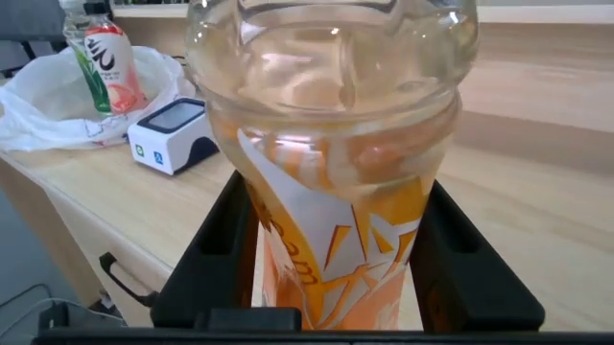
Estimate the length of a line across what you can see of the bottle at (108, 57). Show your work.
Actual size: about 6.8 cm
Edges: (93, 64), (131, 48)
Size in the image = sqrt((131 - 93)^2 + (64 - 48)^2) = 41 px
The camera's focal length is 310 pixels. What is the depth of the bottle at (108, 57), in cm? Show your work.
Depth = focal length * actual size / size in the image = 310 * 6.8 / 41 = 51.4 cm
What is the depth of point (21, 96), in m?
0.580
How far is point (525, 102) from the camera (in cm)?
49.7
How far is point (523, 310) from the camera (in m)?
0.065
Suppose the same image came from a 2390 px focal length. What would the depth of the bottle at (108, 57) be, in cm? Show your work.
Depth = focal length * actual size / size in the image = 2390 * 6.8 / 41 = 396.4 cm
